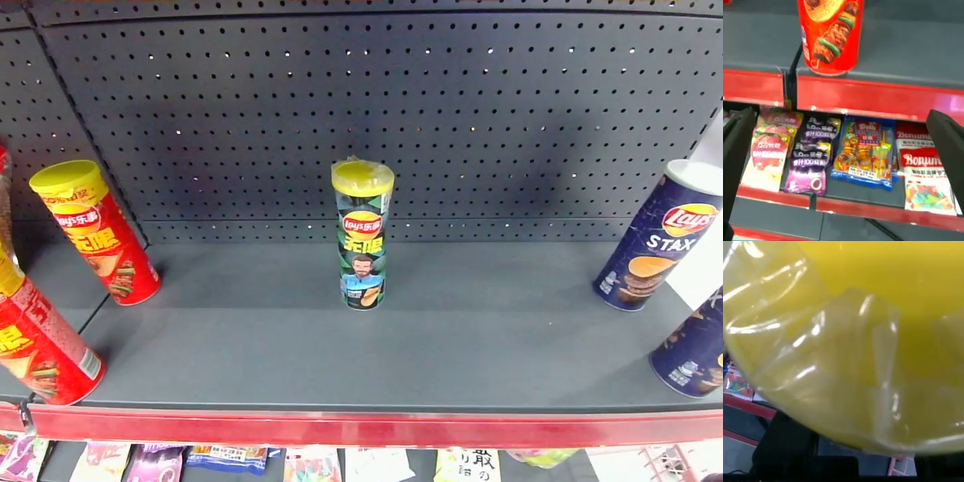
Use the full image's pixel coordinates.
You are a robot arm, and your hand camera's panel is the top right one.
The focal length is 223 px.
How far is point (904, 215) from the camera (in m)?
0.568
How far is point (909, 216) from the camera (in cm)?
56.7
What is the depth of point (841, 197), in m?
0.581
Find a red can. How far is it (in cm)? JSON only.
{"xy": [829, 34], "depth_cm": 22.2}
